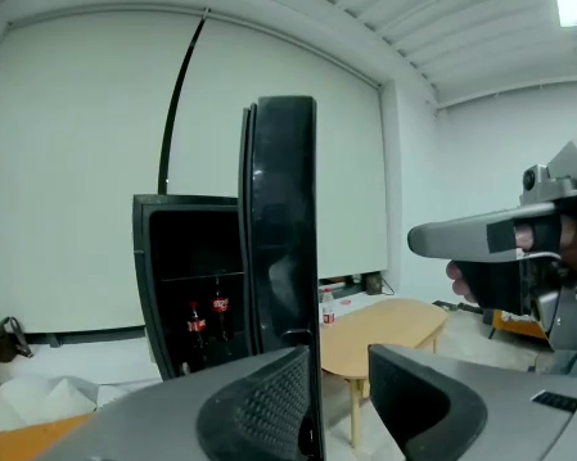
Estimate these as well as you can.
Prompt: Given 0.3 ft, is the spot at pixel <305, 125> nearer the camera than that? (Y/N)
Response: N

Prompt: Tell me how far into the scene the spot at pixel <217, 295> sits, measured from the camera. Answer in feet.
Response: around 2.1 ft

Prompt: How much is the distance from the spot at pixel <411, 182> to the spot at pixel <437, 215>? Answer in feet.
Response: around 2.1 ft

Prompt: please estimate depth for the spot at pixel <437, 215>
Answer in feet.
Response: around 6.0 ft

